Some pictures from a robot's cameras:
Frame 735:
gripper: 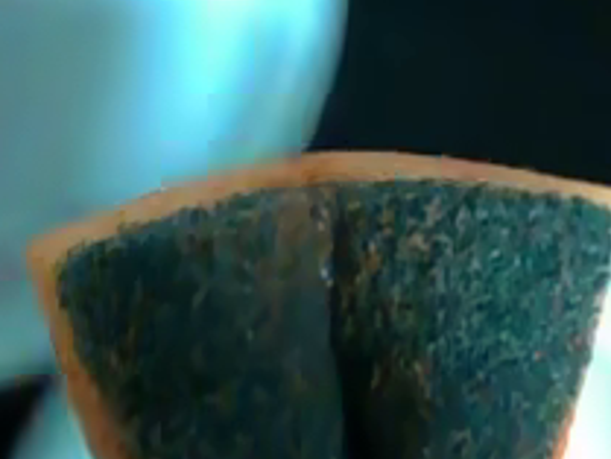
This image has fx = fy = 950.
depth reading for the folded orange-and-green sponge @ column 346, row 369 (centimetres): 8
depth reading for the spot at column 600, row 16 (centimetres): 25
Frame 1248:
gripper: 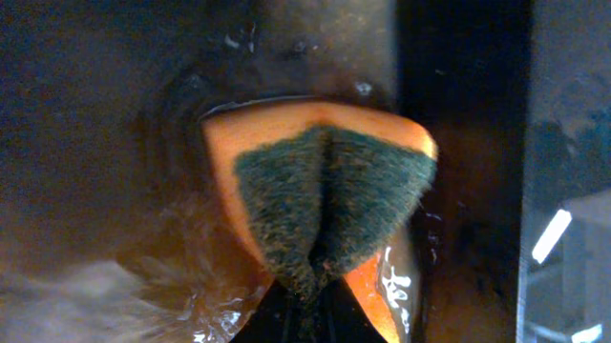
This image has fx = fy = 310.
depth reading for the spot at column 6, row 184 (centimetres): 7
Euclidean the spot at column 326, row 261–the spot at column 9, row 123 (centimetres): 8
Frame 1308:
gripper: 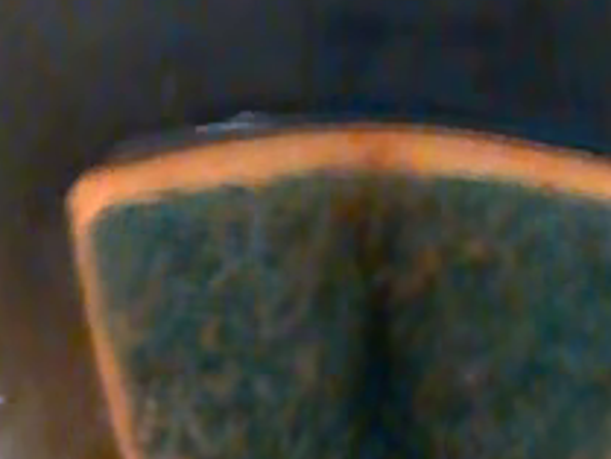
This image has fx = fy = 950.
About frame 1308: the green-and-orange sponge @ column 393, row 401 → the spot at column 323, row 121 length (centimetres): 3
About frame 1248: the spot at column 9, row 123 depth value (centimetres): 7
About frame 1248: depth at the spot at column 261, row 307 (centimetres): 7
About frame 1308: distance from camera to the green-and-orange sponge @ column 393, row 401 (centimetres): 8
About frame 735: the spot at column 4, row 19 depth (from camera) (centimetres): 19
